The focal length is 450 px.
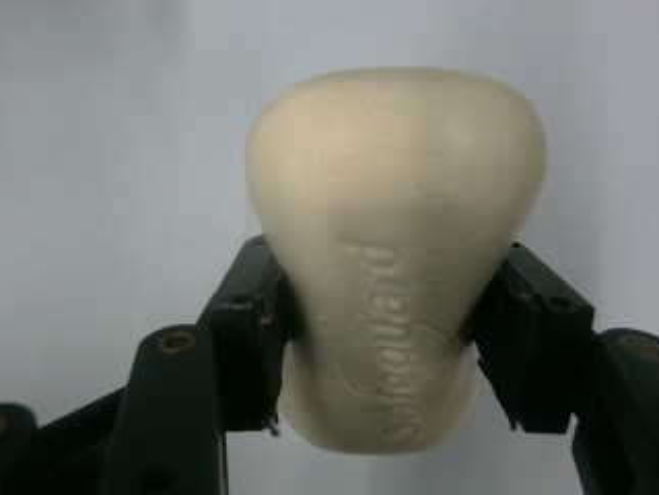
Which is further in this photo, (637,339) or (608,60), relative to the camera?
(608,60)

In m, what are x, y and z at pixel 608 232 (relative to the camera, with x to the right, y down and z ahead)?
(0.151, -0.008, 0.238)

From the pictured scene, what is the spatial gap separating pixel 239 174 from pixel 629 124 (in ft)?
0.694

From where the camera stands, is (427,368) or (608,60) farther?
(608,60)

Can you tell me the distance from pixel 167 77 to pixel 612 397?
23.6cm

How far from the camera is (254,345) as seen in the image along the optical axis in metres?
0.071

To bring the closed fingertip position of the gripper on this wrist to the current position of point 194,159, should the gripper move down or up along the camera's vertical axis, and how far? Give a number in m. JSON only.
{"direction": "up", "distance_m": 0.051}

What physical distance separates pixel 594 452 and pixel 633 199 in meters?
0.220

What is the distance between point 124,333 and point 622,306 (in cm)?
26.2

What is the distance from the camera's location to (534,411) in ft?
0.246

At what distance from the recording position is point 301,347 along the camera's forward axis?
0.091 m

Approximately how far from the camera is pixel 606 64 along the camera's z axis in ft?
0.788

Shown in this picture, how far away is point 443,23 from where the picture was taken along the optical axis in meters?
0.237

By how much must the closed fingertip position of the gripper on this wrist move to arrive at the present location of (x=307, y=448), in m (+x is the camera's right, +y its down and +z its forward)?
(-0.021, 0.097, 0.117)

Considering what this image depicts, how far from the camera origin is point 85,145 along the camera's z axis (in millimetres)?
229

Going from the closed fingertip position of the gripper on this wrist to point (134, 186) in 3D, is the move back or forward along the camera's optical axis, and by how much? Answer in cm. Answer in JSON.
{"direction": "forward", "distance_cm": 11.7}

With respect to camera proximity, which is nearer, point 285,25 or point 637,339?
point 637,339

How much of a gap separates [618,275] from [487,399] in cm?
9.8

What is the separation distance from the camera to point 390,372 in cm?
8.5

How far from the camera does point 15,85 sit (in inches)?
8.99

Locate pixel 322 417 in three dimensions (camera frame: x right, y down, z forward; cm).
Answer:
(-0.1, 3.6, 9.4)

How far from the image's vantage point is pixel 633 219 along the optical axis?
239 millimetres

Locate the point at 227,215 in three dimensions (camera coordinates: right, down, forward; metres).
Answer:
(-0.052, -0.016, 0.231)

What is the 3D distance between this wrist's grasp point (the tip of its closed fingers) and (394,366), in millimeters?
32

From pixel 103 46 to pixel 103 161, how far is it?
0.060 metres
